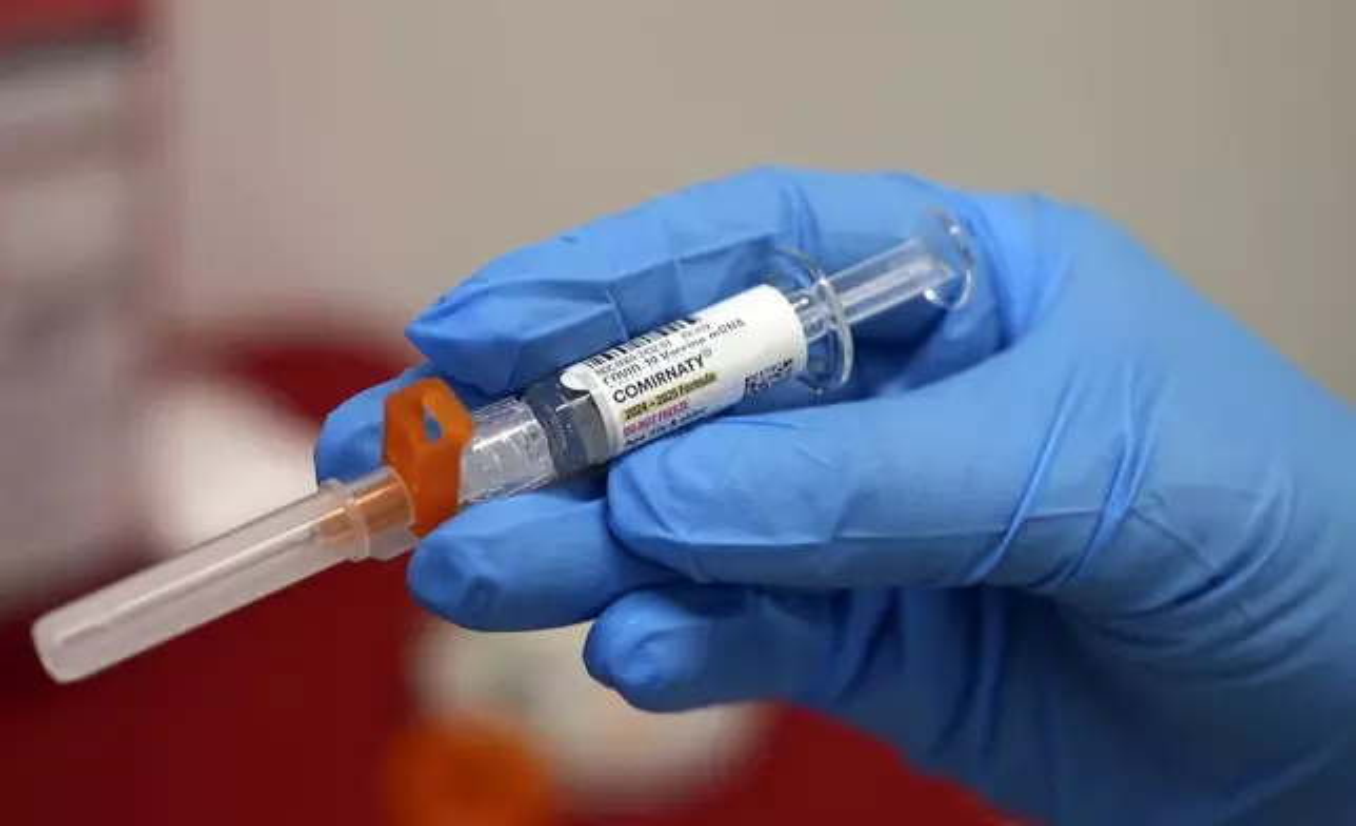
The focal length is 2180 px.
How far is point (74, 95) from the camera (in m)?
0.373
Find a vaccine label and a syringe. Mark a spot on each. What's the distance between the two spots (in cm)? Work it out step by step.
Vaccine label: pixel (693, 367), depth ≈ 27.7 cm
Syringe: pixel (521, 439), depth ≈ 27.7 cm
Offset in the image plane ≈ 2.4 cm
Depth offset = 27.7 - 27.7 = 0.0 cm
Distance = √(offset in the image plane² + depth offset²) = √(2.4² + 0.0²) = 2.4 cm
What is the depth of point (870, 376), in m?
0.321
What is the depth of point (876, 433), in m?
0.284
